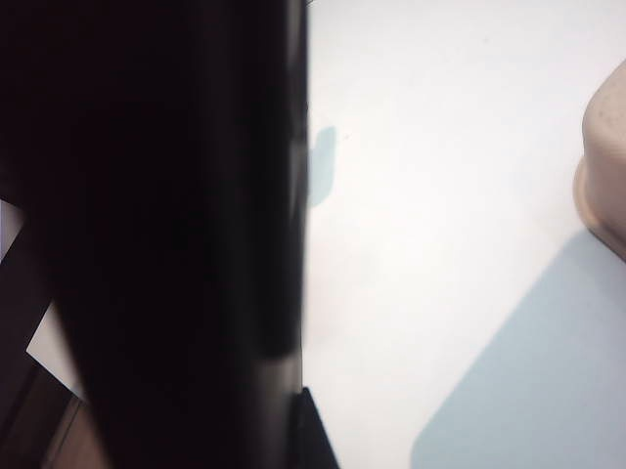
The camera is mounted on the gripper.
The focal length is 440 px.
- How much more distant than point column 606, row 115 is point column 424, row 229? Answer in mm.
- 107 millimeters
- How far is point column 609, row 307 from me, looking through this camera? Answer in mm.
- 182 millimeters
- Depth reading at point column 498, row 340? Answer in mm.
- 209 millimeters
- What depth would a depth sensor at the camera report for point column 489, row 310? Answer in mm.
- 219 millimeters
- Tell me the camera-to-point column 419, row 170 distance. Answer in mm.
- 300 millimeters
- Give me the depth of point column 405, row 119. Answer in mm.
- 336 millimeters
